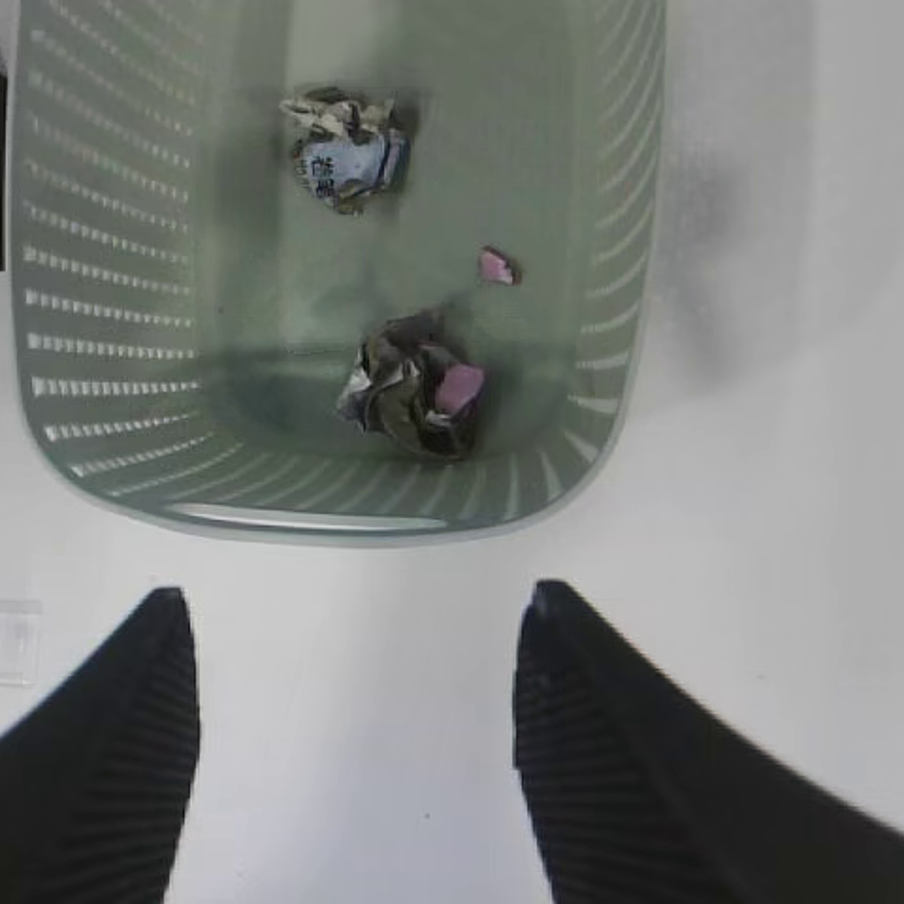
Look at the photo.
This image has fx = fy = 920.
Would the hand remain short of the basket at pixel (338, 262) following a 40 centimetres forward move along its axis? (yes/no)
no
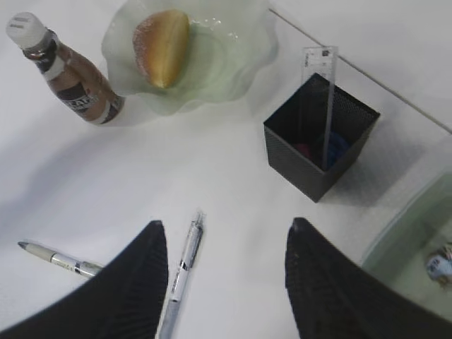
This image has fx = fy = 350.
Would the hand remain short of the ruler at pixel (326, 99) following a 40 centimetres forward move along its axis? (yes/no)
no
